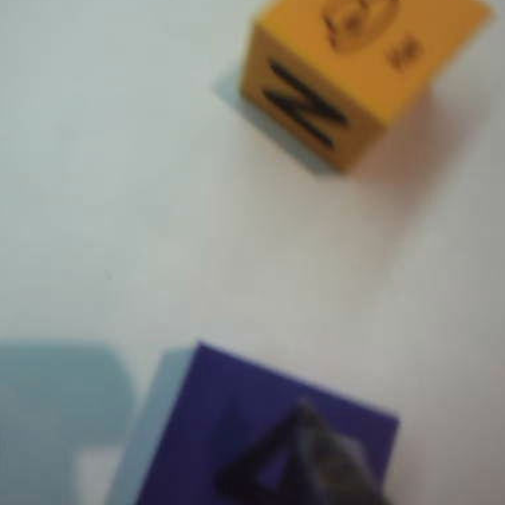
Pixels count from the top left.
Since the yellow block at <355, 39> won't move, the purple block at <233, 398> must go to the right in the image to meet it.
the on-screen vertical direction for getting the purple block at <233, 398> to the yellow block at <355, 39> is up
